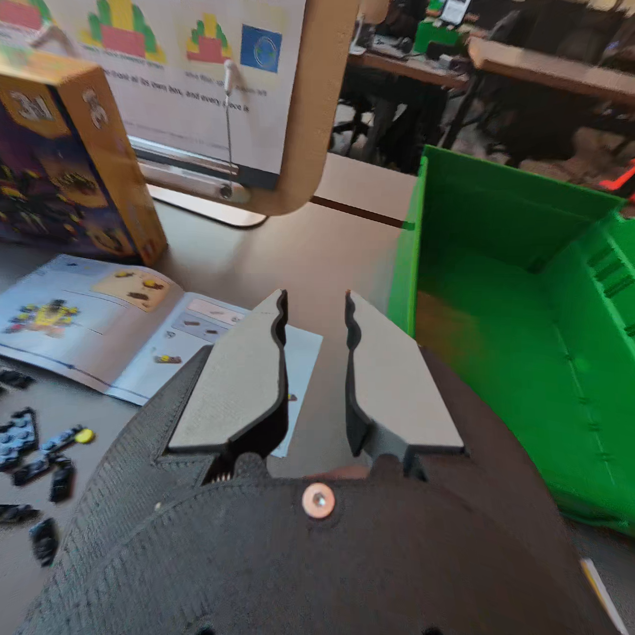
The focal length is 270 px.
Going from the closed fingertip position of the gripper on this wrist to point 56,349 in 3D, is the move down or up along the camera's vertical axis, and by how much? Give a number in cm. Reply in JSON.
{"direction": "down", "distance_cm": 3.6}

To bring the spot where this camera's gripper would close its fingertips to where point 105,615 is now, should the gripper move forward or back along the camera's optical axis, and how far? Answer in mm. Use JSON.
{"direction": "back", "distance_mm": 115}

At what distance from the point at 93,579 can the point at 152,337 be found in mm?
203

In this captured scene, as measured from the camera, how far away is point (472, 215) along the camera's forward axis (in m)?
0.321

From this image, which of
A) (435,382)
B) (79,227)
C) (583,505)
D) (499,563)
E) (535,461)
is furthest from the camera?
(79,227)

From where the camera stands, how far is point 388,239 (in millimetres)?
348

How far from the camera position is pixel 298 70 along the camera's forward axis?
210 mm

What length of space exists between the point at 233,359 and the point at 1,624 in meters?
0.179

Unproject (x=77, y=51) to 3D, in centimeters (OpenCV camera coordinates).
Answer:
(-19.8, -21.9, 21.9)

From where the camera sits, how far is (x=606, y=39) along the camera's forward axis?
160.2cm

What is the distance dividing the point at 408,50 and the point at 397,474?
74.35 inches

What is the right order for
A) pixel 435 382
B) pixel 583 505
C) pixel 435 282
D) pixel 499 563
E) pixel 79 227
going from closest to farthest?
pixel 499 563
pixel 435 382
pixel 583 505
pixel 79 227
pixel 435 282

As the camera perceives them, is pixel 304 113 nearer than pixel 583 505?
No

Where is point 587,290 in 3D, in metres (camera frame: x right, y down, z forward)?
(0.273, -0.027, 0.269)

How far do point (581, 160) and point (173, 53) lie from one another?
172.02 inches

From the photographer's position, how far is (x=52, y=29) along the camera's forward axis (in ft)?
0.687

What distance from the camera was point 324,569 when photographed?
4.2 centimetres

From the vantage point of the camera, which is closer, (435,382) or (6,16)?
(435,382)

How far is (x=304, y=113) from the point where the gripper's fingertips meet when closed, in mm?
170

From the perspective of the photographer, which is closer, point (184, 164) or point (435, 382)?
point (435, 382)

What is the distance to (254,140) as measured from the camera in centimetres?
23.1

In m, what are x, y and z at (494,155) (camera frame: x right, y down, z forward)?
(1.524, -1.390, 2.293)

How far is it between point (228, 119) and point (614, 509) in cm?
35.0

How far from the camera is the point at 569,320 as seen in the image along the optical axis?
27.9 centimetres

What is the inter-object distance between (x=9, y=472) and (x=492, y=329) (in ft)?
1.275

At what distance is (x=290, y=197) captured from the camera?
0.249 metres

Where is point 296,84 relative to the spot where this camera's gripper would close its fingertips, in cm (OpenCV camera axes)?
(-1.6, -17.3, 6.1)
